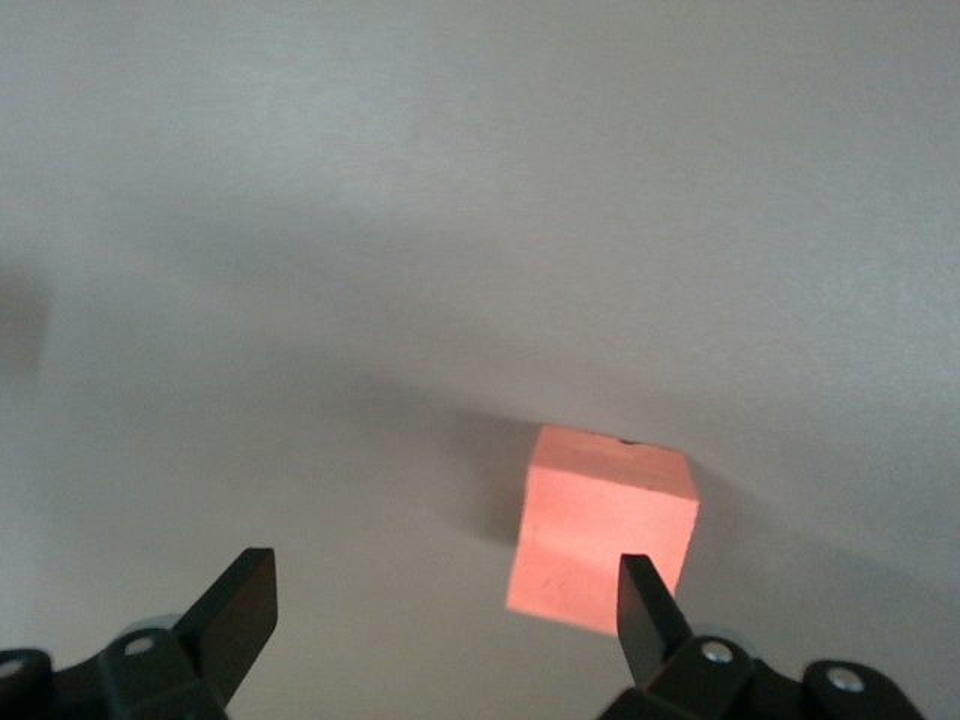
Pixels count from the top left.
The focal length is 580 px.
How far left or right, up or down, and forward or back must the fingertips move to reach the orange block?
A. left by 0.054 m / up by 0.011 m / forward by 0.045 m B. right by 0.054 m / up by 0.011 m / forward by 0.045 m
B.
